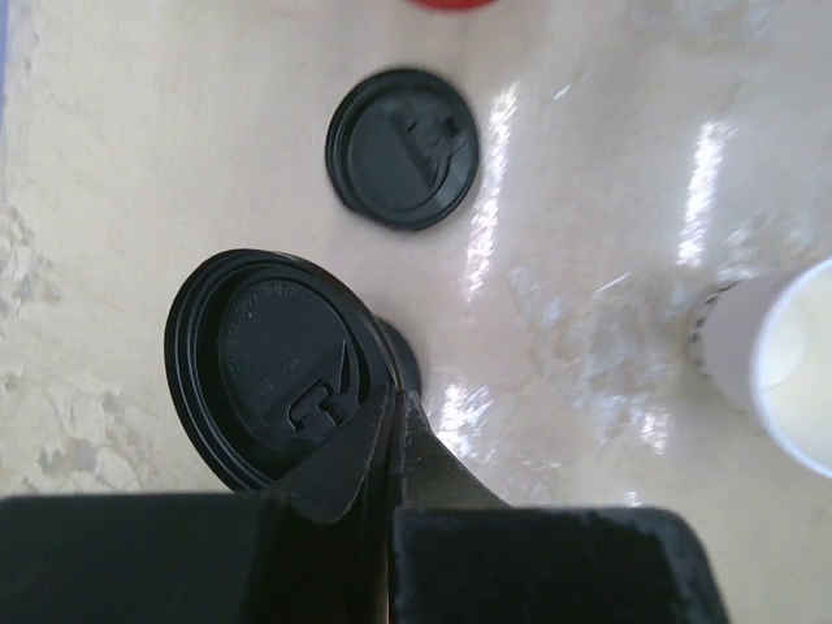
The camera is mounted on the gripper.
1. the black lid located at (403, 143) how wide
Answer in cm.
9.0
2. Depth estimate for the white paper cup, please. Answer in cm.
18.5
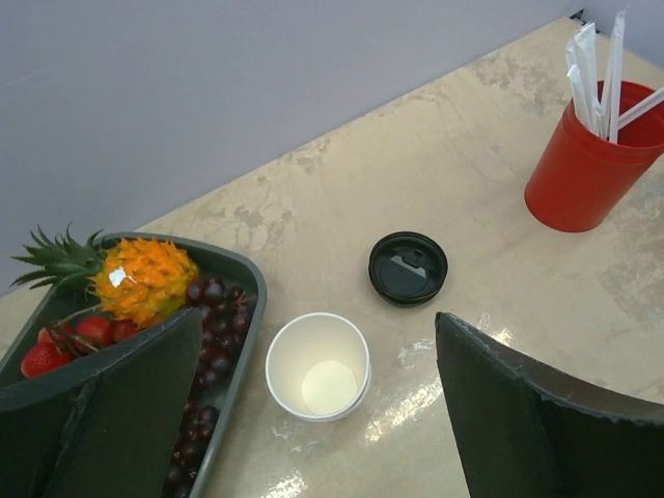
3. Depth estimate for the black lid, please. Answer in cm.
49.5
